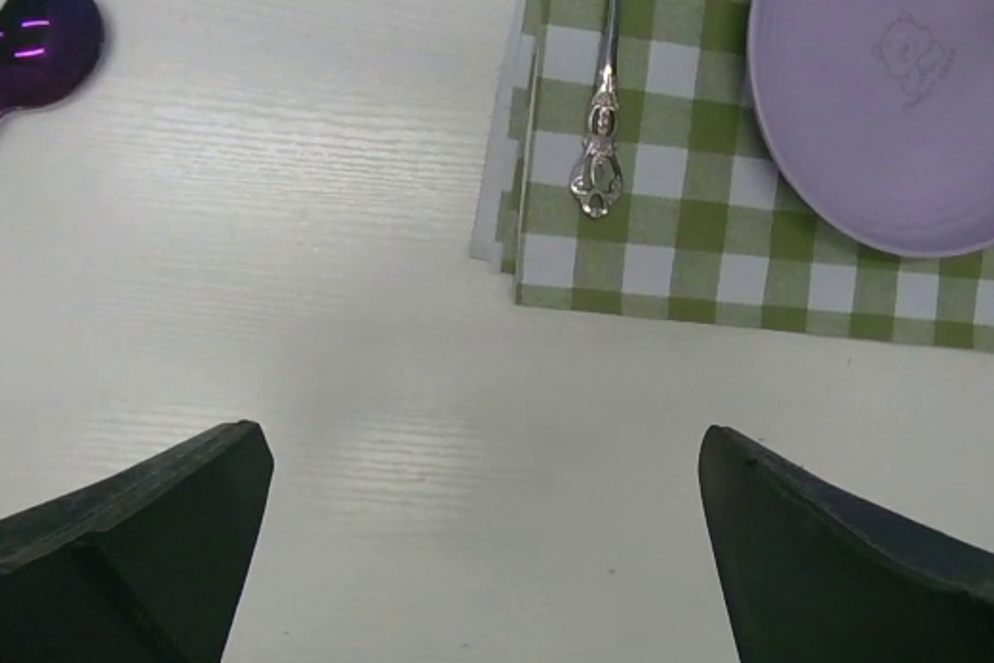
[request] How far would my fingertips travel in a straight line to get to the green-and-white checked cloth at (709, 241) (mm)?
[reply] Estimated at 255 millimetres.
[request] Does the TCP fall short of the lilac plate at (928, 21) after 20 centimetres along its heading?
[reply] yes
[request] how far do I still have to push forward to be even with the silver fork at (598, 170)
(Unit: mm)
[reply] I'd say 211 millimetres.
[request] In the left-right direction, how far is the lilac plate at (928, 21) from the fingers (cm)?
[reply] 21.4 centimetres right.
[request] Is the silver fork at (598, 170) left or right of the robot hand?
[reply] From what I can see, right.
